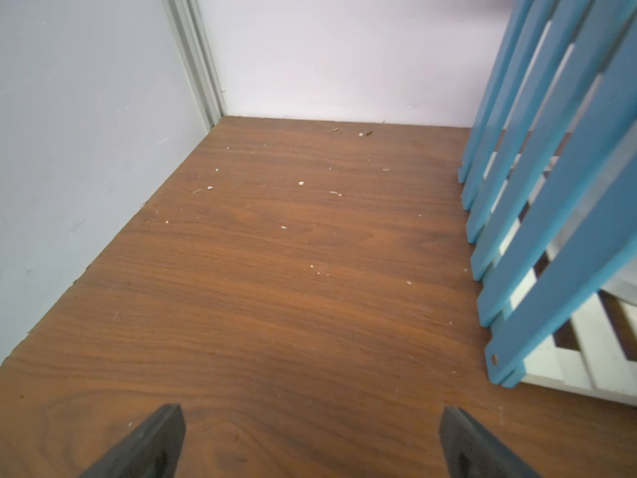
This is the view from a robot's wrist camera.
- How far are the surface at column 70, row 329 and the surface at column 586, row 188 from each other?
- Around 0.333 meters.
- At what distance from the camera does the table at pixel column 299, row 290 appear?
- Around 0.217 meters.
- Distance of the surface at column 586, row 188 from camera < 0.08 meters? Reply YES or NO.
- NO.
- In three-dimensional space, how far apart are the table at pixel column 299, row 290 and the surface at column 598, row 411?
- Around 0.198 meters.
- What's farther from the viewpoint: the surface at column 555, row 399 or the surface at column 300, row 88?
- The surface at column 300, row 88.
